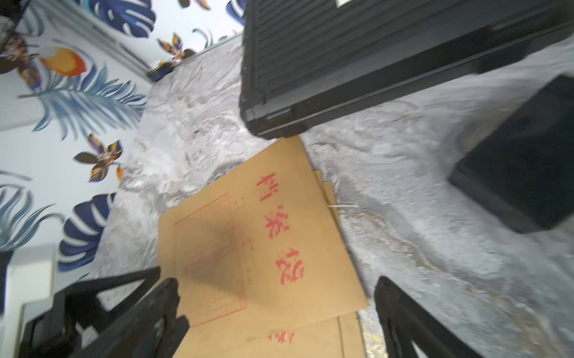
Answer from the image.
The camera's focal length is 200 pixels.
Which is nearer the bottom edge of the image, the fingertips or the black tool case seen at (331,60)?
the fingertips

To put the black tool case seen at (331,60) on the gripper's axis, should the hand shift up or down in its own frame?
up

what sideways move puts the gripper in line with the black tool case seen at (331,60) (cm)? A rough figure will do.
right: 6 centimetres

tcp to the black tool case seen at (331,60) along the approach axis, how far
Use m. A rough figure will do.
0.22 metres

